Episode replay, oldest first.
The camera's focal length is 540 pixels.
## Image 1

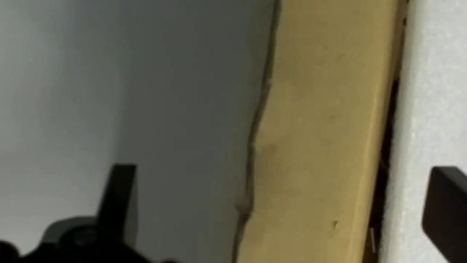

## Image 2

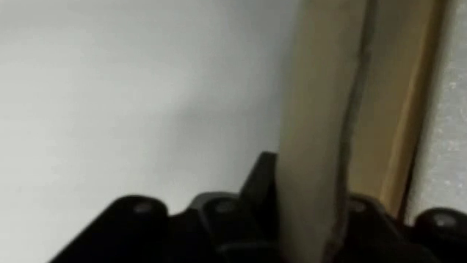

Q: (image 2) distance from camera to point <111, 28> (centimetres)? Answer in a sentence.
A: Point <111, 28> has a depth from the camera of 29.3 cm.
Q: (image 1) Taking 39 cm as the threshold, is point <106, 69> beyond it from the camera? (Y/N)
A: N
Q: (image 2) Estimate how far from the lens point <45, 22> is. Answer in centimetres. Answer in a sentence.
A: The distance between the camera and point <45, 22> comes out to 29.2 cm.
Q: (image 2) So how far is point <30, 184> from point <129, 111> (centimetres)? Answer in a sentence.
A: Point <129, 111> lies at a distance from point <30, 184> of about 7.2 cm.
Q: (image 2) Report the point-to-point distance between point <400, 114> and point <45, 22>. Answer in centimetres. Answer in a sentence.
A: Measured point to point, point <400, 114> and point <45, 22> are 19.3 cm apart.
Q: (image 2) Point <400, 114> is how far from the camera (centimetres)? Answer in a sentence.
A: Seen from the camera, point <400, 114> lies at a depth of 22.3 cm.
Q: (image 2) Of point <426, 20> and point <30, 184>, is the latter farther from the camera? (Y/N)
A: Y
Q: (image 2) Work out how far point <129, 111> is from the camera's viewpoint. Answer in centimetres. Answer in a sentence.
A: The camera is separated from point <129, 111> by 29.7 cm.
